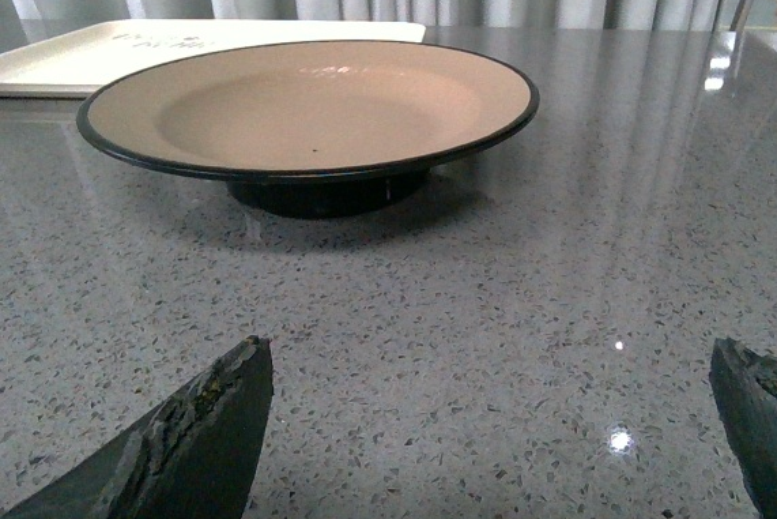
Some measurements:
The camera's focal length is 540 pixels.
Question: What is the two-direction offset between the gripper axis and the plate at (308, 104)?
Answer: 8.9 cm left, 3.1 cm down.

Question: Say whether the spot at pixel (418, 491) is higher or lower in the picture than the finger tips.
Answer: Lower.

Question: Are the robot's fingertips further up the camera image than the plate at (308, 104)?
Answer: No.

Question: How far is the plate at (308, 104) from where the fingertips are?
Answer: 27.6 cm.

